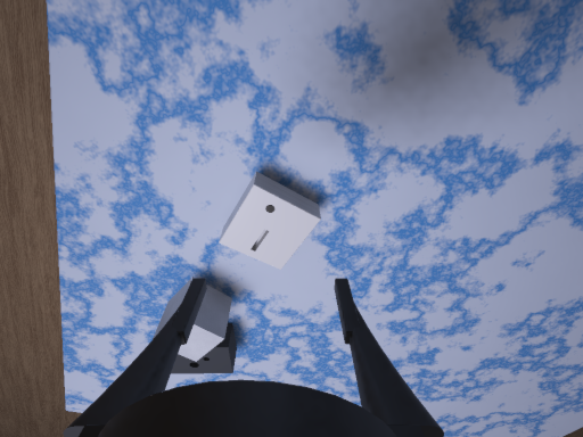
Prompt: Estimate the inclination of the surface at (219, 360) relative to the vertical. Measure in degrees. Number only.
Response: 90

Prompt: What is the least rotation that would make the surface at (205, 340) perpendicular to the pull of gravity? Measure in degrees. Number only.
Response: 0

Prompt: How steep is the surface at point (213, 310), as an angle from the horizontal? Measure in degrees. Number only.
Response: 90

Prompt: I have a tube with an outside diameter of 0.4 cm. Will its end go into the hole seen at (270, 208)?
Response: Yes

